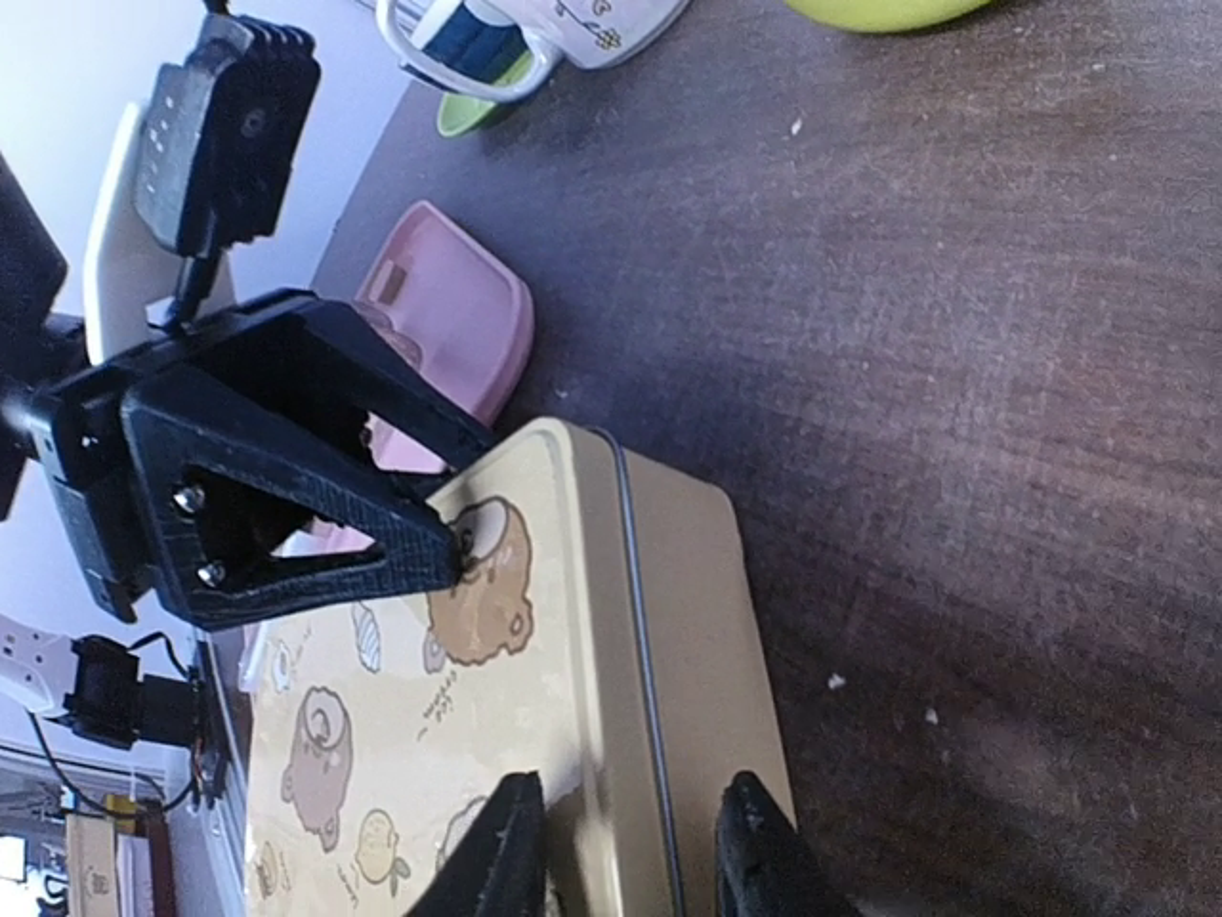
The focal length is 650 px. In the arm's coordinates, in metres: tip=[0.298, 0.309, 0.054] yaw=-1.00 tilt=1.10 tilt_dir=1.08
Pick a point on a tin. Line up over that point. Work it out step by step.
Tin: pixel (575, 669)
Spot straight below the gripper: (631, 801)
Offset right in the image ≈ -0.002 m
Offset up in the image ≈ 0.021 m
Image right, in the arm's axes = (cos(yaw), sin(yaw)) = (cos(-1.00), sin(-1.00)) = (0.540, -0.841)
Image up, in the arm's axes = (-sin(yaw), cos(yaw)) = (0.841, 0.540)
Move = offset right × image right + offset up × image up = -0.002 × (0.540, -0.841) + 0.021 × (0.841, 0.540) = (0.017, 0.013) m
New position = tip + move = (0.298, 0.309) + (0.017, 0.013) = (0.315, 0.322) m
Distance to move = √(0.017² + 0.013²) = 0.021 m
Lined up to begin with (within 0.02 m)? 0.021 ≥ 0.02, so no
